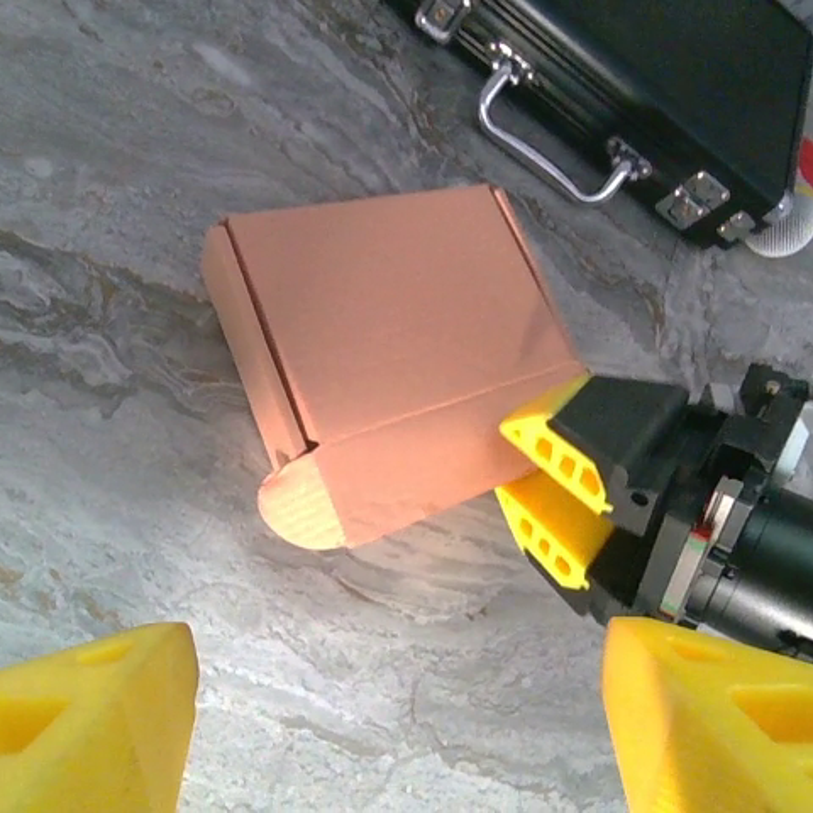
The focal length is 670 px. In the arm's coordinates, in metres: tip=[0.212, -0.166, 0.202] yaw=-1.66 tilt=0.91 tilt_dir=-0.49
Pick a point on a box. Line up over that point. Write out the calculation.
Box: at (392, 322)
Going straight down, the gripper lands at: (180, 661)
Offset right in the image ≈ 0.063 m
Offset up in the image ≈ 0.133 m
Image right, in the arm's axes = (cos(yaw), sin(yaw)) = (cos(-1.66), sin(-1.66)) = (-0.089, -0.996)
Image up, in the arm's axes = (-sin(yaw), cos(yaw)) = (0.996, -0.089)
Move = offset right * image right + offset up * image up = 0.063 * (-0.089, -0.996) + 0.133 * (0.996, -0.089) = (0.127, -0.075) m
Target = tip + move = (0.212, -0.166) + (0.127, -0.075) = (0.339, -0.241) m
Length of the move = sqrt(0.127^2 + (-0.075)^2) = 0.147 m
Lined up to begin with (within 0.02 m)? 0.147 >= 0.02, so no
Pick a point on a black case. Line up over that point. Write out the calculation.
Black case: at (678, 94)
Going straight down, the gripper lands at: (180, 661)
Offset right in the image ≈ 0.245 m
Offset up in the image ≈ 0.318 m
Image right, in the arm's axes = (cos(yaw), sin(yaw)) = (cos(-1.66), sin(-1.66)) = (-0.089, -0.996)
Image up, in the arm's axes = (-sin(yaw), cos(yaw)) = (0.996, -0.089)
Move = offset right * image right + offset up * image up = 0.245 * (-0.089, -0.996) + 0.318 * (0.996, -0.089) = (0.295, -0.272) m
Target = tip + move = (0.212, -0.166) + (0.295, -0.272) = (0.507, -0.438) m
Length of the move = sqrt(0.295^2 + (-0.272)^2) = 0.401 m
Lined up to begin with (within 0.02 m)? 0.401 >= 0.02, so no
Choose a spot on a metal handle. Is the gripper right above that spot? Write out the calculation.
Metal handle: at (508, 68)
Going straight down, the gripper lands at: (180, 661)
Offset right in the image ≈ 0.147 m
Offset up in the image ≈ 0.326 m
Image right, in the arm's axes = (cos(yaw), sin(yaw)) = (cos(-1.66), sin(-1.66)) = (-0.089, -0.996)
Image up, in the arm's axes = (-sin(yaw), cos(yaw)) = (0.996, -0.089)
Move = offset right * image right + offset up * image up = 0.147 * (-0.089, -0.996) + 0.326 * (0.996, -0.089) = (0.312, -0.175) m
Target = tip + move = (0.212, -0.166) + (0.312, -0.175) = (0.524, -0.341) m
Length of the move = sqrt(0.312^2 + (-0.175)^2) = 0.358 m
Lined up (within 0.02 m)? 0.358 >= 0.02, so no
